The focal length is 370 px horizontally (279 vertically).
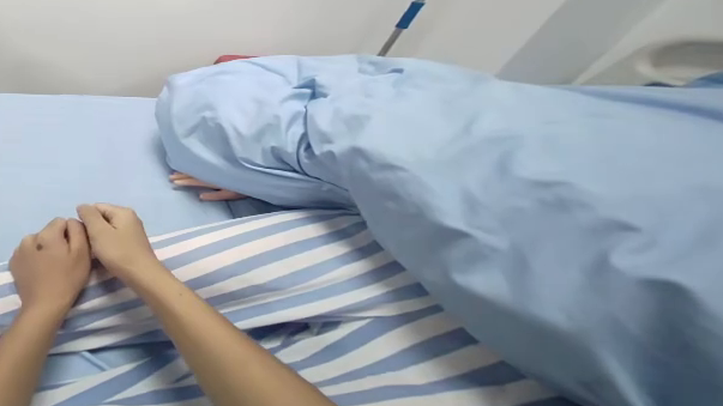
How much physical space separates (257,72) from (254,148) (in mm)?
158

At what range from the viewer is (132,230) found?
1.111ft

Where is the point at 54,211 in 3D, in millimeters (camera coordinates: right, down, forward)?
(-392, 53, 460)

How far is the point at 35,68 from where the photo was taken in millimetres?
810

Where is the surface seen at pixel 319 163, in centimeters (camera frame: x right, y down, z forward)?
(-3.4, -5.4, 50.6)

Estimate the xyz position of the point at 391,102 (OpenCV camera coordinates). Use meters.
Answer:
(0.042, -0.140, 0.479)

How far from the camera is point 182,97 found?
1.747ft

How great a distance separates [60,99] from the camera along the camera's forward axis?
674mm

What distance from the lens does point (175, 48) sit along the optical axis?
39.59 inches

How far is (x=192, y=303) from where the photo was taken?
1.055 feet

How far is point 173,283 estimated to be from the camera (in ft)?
1.064

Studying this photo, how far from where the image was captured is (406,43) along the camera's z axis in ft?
4.592

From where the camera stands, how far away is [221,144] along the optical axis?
20.39 inches

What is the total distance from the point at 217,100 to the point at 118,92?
727 mm
